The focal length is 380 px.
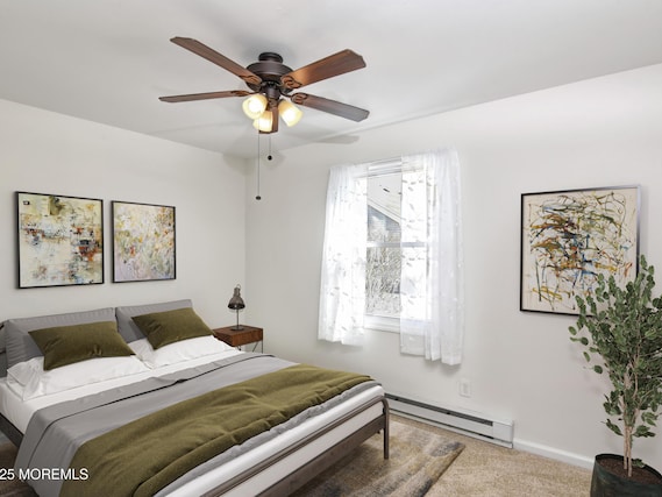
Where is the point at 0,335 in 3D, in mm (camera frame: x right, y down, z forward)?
(-2505, 662, 2993)

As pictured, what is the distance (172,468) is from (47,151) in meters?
2.91

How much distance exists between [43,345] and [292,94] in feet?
8.27

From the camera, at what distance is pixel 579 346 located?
255 centimetres

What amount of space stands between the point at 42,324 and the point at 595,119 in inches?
170

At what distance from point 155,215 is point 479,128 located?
10.4 ft

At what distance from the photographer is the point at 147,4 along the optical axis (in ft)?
6.04

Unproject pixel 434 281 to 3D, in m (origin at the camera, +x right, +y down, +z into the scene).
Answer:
(0.86, 0.27, 3.14)

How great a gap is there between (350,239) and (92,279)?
2.38m

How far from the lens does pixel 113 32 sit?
209 cm

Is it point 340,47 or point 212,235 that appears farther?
point 212,235

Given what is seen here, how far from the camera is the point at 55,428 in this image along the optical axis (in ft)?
6.84

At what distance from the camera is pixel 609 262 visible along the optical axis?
2436 mm

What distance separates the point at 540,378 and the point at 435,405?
2.81 feet

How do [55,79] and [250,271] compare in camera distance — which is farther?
[250,271]

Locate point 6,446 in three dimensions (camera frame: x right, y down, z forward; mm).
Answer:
(-2464, 1504, 2996)

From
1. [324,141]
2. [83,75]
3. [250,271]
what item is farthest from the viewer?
[250,271]

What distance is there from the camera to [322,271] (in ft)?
12.7

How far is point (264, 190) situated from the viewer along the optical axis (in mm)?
4629

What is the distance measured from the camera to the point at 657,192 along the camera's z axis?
232 cm

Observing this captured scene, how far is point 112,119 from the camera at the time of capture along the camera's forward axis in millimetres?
3453

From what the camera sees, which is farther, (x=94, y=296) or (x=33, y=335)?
(x=94, y=296)

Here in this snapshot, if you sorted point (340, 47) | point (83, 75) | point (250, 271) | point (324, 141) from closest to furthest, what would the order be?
point (340, 47) → point (83, 75) → point (324, 141) → point (250, 271)
